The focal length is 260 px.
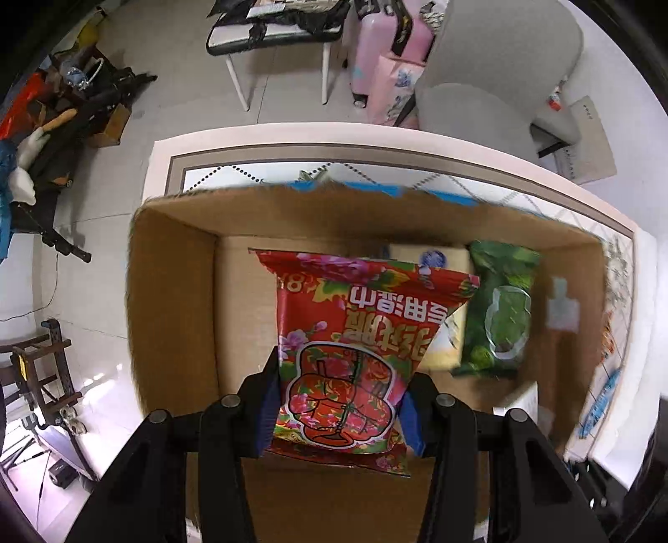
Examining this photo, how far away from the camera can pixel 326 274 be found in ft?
0.283

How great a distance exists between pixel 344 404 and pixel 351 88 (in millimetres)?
1098

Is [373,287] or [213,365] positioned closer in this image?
[373,287]

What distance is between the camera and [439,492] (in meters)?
0.041

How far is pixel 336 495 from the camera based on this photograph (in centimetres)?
18.7

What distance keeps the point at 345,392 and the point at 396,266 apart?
0.053 meters

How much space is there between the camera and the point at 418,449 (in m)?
0.067

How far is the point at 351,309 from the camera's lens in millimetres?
90

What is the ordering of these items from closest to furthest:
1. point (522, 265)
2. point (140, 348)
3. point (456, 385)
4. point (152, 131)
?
point (140, 348)
point (522, 265)
point (456, 385)
point (152, 131)

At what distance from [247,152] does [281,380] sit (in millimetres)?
215

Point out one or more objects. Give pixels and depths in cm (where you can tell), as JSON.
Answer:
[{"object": "red flowered snack bag", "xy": [354, 341], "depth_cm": 9.2}, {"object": "chair", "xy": [271, 36]}, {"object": "open cardboard box", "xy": [175, 300], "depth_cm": 15.2}]

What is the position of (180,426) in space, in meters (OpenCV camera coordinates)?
(-0.052, 0.047, 0.064)

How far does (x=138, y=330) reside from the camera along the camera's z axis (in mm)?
112

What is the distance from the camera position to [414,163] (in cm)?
22.3

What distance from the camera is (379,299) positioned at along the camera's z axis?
88 mm

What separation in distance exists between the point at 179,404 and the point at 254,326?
0.312 feet

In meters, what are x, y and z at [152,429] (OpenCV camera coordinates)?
(-0.058, 0.045, 0.055)
